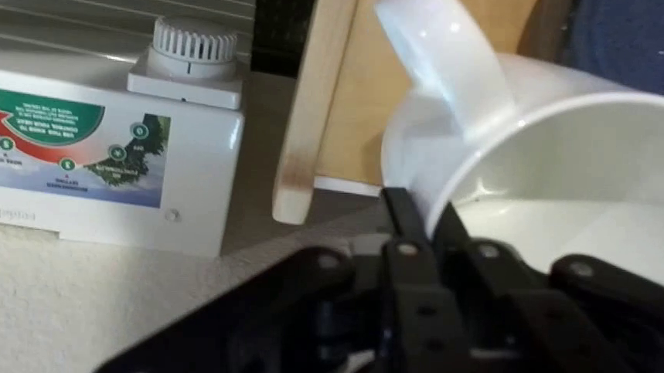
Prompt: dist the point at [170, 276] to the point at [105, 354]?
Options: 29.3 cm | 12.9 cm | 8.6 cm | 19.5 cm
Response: 8.6 cm

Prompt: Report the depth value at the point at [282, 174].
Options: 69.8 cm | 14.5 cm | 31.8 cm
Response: 31.8 cm

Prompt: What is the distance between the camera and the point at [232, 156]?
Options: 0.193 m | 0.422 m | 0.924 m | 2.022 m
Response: 0.422 m

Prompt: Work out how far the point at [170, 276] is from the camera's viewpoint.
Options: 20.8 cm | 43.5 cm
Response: 43.5 cm

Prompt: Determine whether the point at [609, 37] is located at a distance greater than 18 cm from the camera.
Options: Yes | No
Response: Yes

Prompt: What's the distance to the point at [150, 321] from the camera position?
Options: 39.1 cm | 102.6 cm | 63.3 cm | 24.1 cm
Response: 39.1 cm

